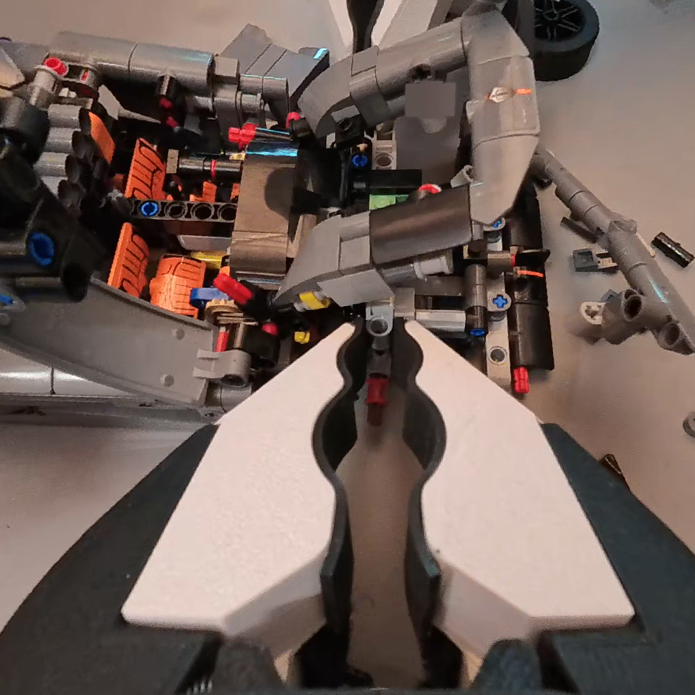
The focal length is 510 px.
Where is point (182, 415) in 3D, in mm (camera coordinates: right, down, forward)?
(-52, 23, 168)

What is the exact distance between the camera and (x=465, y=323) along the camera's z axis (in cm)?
16.2

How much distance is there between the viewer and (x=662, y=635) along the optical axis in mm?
57

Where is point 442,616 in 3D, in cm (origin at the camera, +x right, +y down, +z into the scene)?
(1.4, 3.8, 6.8)

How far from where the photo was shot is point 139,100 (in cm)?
18.1

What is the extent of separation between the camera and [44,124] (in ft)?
0.31

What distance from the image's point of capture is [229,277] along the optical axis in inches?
5.67

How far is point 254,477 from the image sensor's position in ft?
0.27

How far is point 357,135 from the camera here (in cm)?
16.0

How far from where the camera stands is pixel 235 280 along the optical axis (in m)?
0.15

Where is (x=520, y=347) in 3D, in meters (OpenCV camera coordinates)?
(0.059, 0.001, 0.167)

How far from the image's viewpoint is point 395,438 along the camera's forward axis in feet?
0.55
